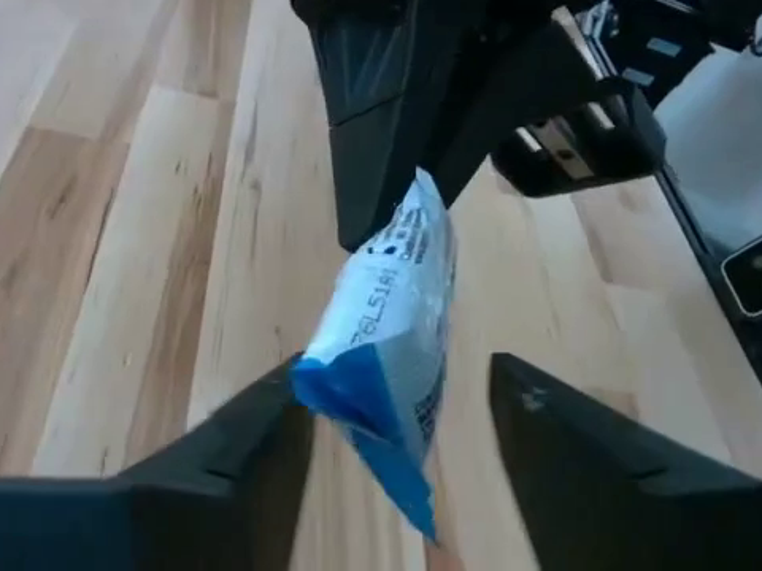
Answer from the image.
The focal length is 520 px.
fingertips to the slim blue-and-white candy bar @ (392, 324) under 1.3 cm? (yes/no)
no
